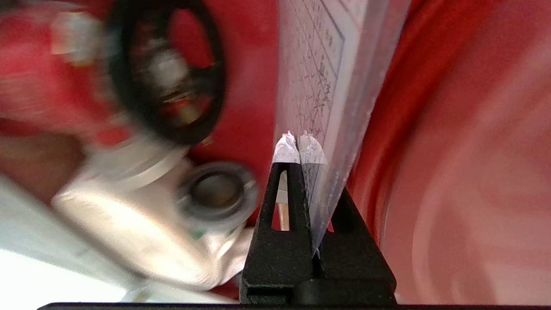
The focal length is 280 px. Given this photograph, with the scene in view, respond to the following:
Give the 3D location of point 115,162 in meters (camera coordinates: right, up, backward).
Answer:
(-0.148, -0.007, -0.252)

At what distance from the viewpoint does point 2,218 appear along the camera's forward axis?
0.309m

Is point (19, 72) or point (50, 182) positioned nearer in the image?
point (19, 72)

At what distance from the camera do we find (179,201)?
342mm

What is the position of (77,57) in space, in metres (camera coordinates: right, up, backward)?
(-0.135, 0.066, -0.184)

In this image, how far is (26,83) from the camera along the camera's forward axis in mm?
186

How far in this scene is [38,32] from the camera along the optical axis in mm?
181

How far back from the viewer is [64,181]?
0.374 metres

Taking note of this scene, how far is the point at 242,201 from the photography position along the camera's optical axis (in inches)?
13.77

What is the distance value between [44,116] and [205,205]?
18.7cm

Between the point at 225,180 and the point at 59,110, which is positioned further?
the point at 225,180

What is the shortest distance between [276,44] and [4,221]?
36.1 cm

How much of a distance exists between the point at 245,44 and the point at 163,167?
5.47 inches

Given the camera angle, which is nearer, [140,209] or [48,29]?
[48,29]

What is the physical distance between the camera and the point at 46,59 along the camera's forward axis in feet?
0.586

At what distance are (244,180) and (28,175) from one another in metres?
0.265

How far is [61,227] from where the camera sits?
0.369m

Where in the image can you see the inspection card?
[319, 65]
